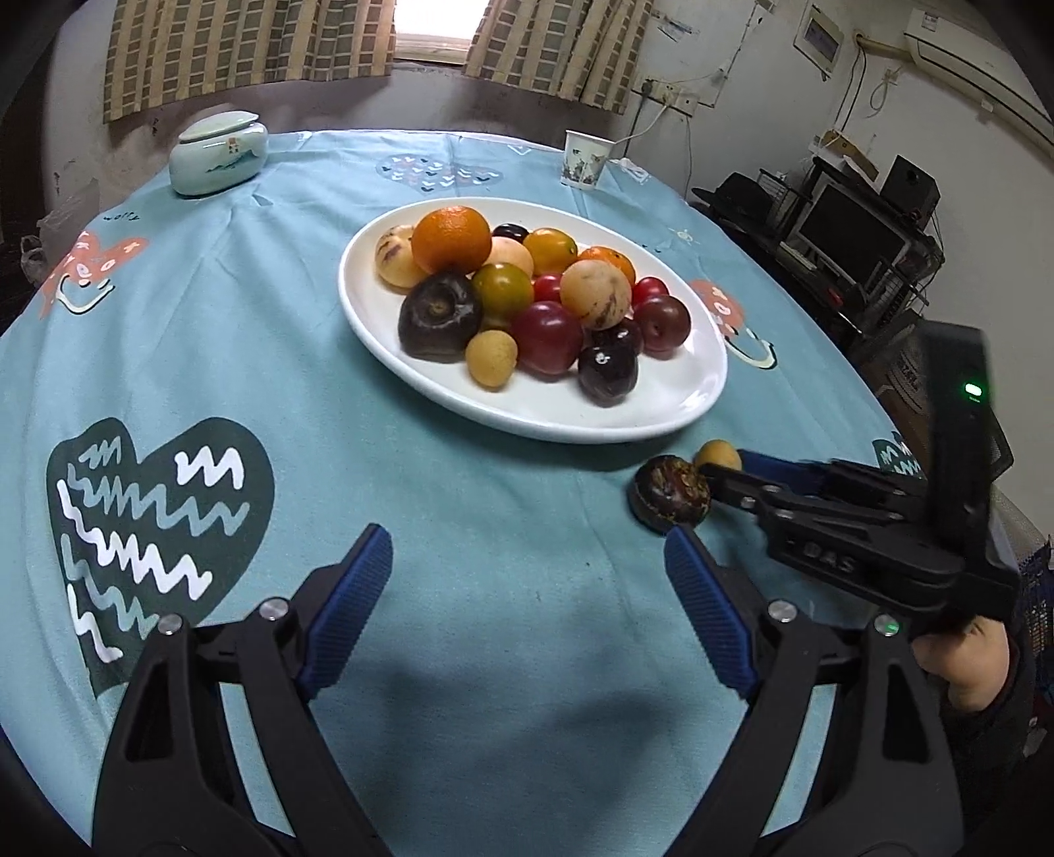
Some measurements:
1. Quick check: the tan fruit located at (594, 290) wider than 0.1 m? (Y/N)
N
